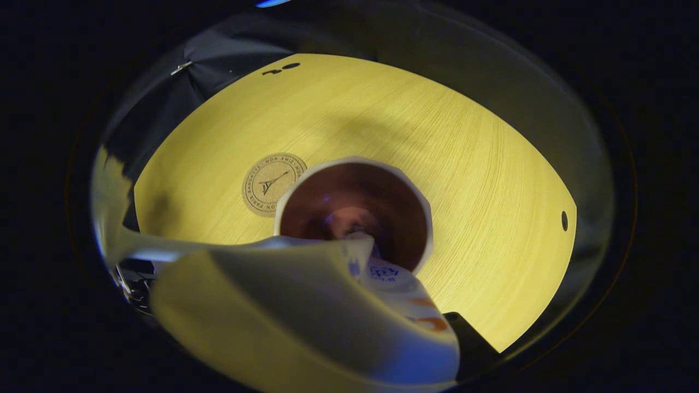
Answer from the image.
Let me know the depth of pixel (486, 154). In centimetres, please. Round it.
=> 21 cm
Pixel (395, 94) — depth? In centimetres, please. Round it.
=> 26 cm
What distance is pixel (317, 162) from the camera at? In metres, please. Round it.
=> 0.21 m
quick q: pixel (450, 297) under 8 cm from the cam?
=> no
